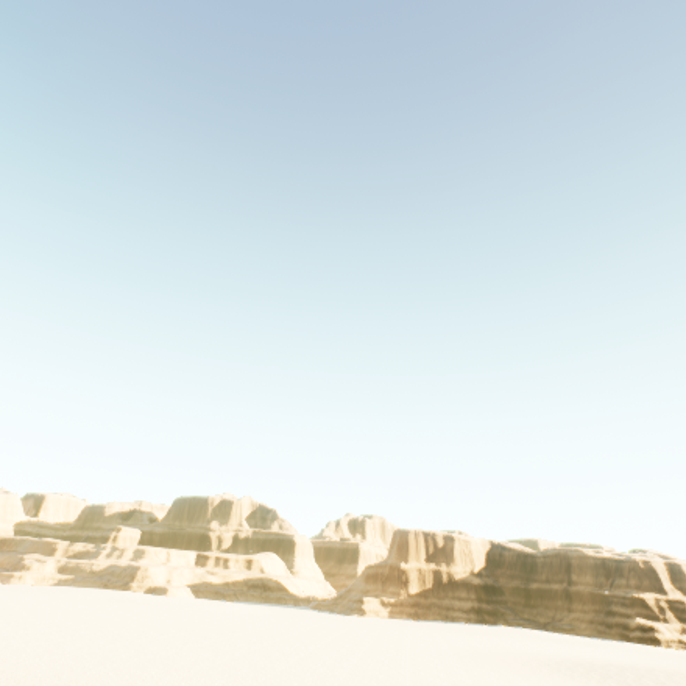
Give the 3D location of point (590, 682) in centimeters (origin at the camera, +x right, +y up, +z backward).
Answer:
(1720, -2420, -3542)

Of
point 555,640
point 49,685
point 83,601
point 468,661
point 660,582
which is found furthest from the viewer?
point 660,582

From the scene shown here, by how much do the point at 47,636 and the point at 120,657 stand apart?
8.74m

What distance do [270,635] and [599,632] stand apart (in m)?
59.3

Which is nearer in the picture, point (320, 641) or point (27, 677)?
point (27, 677)

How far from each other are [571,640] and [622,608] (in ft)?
48.8

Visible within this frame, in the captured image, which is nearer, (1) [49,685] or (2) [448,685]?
(1) [49,685]

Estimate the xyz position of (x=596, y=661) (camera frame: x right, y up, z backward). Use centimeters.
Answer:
(2439, -3150, -4907)

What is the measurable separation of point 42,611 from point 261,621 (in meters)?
24.2

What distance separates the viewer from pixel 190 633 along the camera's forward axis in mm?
40928

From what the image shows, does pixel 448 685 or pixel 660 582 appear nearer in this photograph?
pixel 448 685

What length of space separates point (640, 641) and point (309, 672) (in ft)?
220

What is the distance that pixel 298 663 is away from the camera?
103ft

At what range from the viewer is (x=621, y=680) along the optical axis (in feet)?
124

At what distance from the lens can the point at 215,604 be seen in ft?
250

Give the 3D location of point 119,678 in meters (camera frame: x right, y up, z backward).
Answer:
(-10.47, -15.80, -22.16)

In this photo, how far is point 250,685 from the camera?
77.4ft

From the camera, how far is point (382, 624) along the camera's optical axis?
70390mm

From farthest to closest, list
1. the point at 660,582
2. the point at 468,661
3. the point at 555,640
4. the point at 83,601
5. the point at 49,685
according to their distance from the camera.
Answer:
the point at 660,582 > the point at 555,640 > the point at 83,601 > the point at 468,661 > the point at 49,685

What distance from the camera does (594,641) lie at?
70086 mm

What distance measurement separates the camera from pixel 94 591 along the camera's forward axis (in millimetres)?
73301

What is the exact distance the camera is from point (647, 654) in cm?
6265

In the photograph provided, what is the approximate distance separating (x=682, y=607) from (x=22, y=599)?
307 feet
